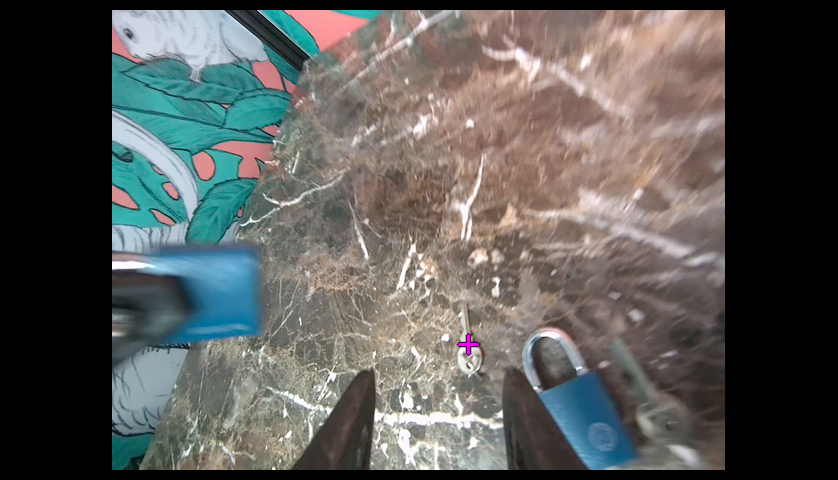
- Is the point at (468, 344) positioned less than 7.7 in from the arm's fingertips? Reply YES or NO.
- YES
